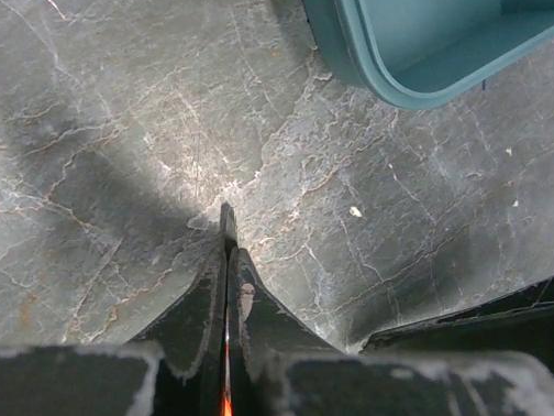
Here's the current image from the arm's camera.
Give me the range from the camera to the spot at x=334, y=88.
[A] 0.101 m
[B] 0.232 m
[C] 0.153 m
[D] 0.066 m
[C] 0.153 m
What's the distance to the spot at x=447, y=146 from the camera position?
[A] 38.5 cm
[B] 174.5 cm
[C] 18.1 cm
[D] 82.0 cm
[C] 18.1 cm
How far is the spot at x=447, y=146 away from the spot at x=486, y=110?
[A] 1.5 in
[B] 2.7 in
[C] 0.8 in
[C] 0.8 in
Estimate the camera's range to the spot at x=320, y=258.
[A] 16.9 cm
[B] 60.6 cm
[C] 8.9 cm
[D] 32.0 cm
[A] 16.9 cm
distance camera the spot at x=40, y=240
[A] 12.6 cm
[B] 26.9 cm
[A] 12.6 cm
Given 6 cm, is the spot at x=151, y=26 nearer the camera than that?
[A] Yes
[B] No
[B] No
